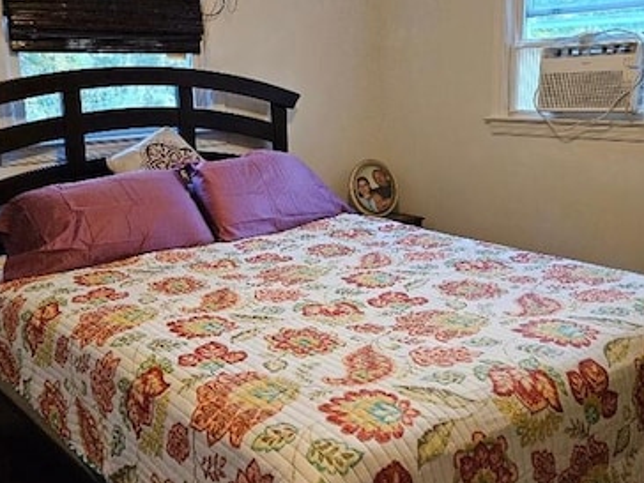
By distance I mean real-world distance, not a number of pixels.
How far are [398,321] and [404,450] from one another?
0.61m

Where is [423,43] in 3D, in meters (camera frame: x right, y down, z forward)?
(0.53, -1.04, 3.73)

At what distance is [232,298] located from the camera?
2098mm

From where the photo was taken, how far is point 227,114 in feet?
11.0

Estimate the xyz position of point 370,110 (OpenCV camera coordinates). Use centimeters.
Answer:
(27, -74, 401)

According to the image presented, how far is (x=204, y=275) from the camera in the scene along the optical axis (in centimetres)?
233

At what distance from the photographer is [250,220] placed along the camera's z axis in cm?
285

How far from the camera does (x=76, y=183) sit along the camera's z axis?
2663 mm

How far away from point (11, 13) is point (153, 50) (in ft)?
2.00

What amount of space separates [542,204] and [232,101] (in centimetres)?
154

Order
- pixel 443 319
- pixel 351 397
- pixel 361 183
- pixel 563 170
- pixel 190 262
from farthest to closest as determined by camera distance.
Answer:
1. pixel 361 183
2. pixel 563 170
3. pixel 190 262
4. pixel 443 319
5. pixel 351 397

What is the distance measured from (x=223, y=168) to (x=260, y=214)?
0.83 feet

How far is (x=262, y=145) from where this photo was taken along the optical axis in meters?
3.57

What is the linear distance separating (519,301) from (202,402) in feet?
3.15

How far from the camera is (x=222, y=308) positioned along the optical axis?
2.00 m

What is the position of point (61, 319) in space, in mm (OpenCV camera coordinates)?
(-732, 217, 1996)

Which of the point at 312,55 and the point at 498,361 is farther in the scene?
the point at 312,55

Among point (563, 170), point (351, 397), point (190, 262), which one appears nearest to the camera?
point (351, 397)

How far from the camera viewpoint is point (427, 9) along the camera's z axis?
12.1 ft

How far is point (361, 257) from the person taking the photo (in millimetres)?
2537

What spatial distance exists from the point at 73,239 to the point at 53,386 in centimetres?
62

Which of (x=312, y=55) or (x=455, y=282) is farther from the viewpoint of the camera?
(x=312, y=55)
